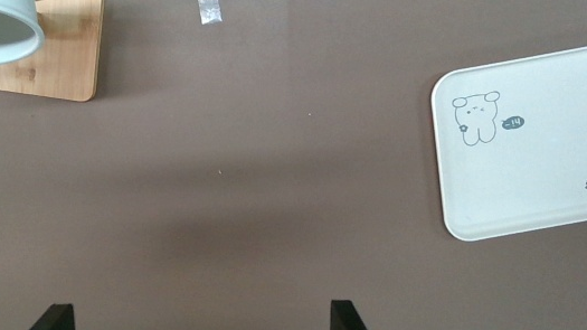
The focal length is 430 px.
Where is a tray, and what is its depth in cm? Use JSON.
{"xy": [511, 118], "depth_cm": 53.7}
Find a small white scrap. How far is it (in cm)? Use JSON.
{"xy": [210, 11], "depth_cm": 51.4}
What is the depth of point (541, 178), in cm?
54.8
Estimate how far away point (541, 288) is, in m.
0.570
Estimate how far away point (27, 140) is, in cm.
53.3
